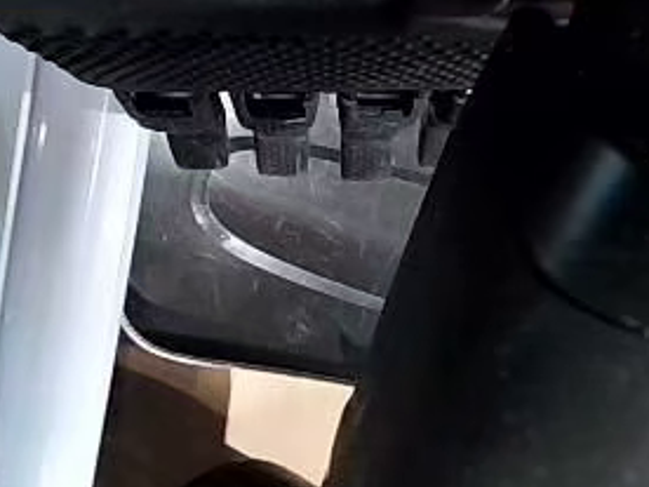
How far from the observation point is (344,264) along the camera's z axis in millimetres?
317

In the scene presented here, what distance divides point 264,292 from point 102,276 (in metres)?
0.134

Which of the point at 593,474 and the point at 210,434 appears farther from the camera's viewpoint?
the point at 210,434

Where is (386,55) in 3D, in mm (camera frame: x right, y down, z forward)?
(7, -20, 76)

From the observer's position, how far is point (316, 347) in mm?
311

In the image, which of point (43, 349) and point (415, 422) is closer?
point (415, 422)

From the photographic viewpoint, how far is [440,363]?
0.061 metres

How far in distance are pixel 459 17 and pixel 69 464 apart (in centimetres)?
14.5

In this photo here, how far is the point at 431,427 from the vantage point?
0.204 feet

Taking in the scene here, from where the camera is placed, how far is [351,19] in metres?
0.061

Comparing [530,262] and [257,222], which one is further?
[257,222]

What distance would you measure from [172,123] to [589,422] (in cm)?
9.1

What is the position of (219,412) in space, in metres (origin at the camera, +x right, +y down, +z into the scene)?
(-0.043, 0.070, 0.294)

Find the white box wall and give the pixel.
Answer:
[3, 391]

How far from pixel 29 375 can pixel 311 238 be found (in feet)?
0.501

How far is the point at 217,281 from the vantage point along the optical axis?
28.2cm

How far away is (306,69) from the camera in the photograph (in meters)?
0.081

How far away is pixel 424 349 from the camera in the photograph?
6.3cm
